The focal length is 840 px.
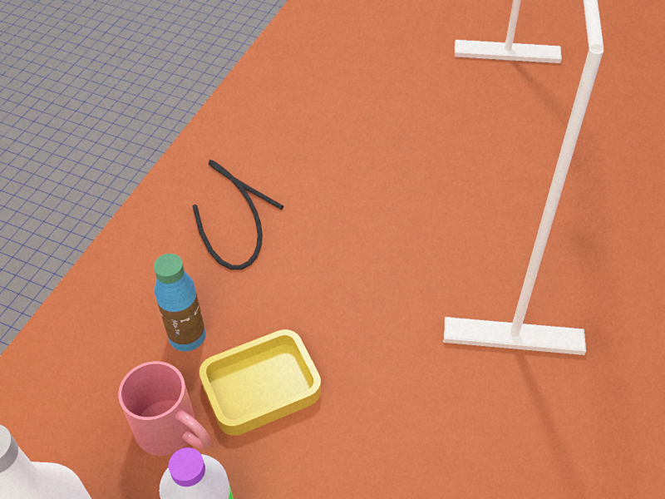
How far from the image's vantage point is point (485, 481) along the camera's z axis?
2.862 ft

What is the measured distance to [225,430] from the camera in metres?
0.903

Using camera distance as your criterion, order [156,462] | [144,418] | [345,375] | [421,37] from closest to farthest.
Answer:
1. [144,418]
2. [156,462]
3. [345,375]
4. [421,37]

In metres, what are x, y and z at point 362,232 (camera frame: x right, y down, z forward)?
(0.038, -0.022, 1.082)

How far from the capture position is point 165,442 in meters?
0.872

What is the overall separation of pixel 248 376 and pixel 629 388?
42.4cm

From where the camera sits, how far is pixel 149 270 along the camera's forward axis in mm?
1048

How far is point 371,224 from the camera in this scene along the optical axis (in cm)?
108.9

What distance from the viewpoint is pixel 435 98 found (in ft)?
4.060

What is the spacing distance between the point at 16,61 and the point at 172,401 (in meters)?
2.052

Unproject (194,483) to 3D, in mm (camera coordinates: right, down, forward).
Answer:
(-119, 201, 724)

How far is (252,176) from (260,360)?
291 millimetres

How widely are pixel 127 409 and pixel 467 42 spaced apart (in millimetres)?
779

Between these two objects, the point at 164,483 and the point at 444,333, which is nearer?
the point at 164,483

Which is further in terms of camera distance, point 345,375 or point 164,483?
point 345,375

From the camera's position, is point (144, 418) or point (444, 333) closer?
point (144, 418)

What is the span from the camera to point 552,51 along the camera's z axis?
4.205 ft

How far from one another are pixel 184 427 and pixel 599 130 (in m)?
0.711

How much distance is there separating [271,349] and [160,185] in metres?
0.306

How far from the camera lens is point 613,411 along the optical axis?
92.0cm

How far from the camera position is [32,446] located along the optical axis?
2.964 feet

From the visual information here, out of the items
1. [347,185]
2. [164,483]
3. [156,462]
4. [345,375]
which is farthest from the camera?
[347,185]

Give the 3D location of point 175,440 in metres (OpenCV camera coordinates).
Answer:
(-0.163, 0.198, 0.878)
